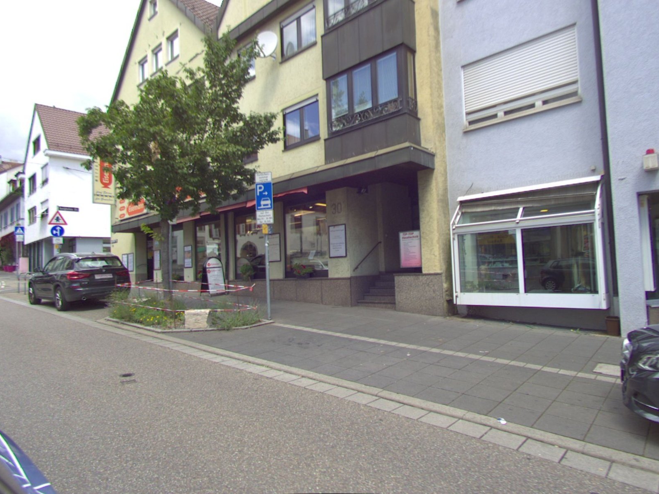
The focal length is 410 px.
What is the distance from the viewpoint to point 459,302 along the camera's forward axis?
9197mm

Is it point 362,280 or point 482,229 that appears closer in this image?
point 482,229

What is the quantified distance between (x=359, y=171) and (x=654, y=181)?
542cm

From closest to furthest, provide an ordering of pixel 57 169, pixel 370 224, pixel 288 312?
pixel 288 312
pixel 370 224
pixel 57 169

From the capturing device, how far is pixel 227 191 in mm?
10777

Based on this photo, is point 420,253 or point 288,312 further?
point 288,312

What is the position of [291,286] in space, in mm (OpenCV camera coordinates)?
(-1129, 1167, 12405)

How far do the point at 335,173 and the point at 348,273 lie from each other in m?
2.64

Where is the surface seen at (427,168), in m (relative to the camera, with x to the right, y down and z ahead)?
(2.22, -1.72, 9.24)

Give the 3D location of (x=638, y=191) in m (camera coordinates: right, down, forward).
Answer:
(5.10, -0.90, 6.71)

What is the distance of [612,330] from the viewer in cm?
698

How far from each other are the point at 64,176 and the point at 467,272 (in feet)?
104

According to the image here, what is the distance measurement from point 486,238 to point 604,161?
97.0 inches

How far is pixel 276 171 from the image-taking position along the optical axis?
42.7 feet

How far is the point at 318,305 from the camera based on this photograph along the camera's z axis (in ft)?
38.3

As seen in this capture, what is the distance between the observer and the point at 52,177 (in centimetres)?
3005

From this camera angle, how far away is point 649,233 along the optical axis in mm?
6823

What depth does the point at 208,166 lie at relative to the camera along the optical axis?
33.4 ft

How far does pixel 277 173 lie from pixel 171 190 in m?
4.67

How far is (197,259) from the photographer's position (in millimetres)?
16609

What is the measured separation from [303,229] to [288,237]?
720 centimetres

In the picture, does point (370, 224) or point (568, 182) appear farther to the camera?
point (370, 224)

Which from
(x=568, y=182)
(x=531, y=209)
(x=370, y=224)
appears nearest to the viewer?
(x=568, y=182)
